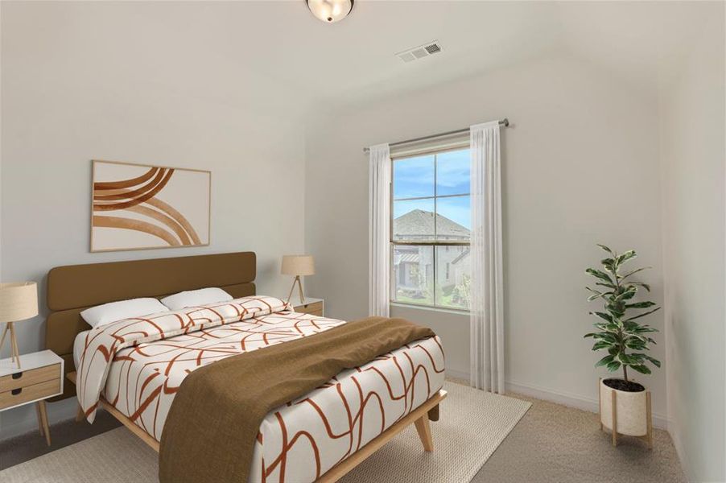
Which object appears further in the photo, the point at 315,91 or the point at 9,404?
the point at 315,91

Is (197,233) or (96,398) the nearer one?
(96,398)

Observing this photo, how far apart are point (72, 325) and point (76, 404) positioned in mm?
605

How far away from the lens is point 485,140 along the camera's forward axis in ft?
10.8

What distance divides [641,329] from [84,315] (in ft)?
12.4

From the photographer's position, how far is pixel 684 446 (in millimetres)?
2170

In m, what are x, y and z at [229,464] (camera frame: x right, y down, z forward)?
(-0.51, 0.86, 1.44)

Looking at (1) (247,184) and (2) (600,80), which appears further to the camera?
(1) (247,184)

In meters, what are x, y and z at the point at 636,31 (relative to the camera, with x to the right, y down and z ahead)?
(1.54, -1.19, 2.12)

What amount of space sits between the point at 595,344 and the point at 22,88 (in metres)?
4.36

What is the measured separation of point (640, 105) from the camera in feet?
8.86

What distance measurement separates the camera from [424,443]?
2.35 meters

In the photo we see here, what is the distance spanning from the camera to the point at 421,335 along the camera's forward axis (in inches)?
97.5

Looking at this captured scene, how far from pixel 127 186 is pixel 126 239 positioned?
0.44 meters

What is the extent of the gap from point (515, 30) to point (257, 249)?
3147 millimetres

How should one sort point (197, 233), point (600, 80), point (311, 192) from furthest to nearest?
1. point (311, 192)
2. point (197, 233)
3. point (600, 80)

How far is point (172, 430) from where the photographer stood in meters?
1.67

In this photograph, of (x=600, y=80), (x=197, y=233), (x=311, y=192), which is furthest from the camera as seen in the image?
(x=311, y=192)

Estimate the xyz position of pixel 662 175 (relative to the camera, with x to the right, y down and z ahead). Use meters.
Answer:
(2.08, -0.46, 2.61)

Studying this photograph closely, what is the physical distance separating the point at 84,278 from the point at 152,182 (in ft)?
3.09

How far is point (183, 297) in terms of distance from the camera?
320 cm

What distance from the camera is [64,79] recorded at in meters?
2.74

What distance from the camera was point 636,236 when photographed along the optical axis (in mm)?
2715
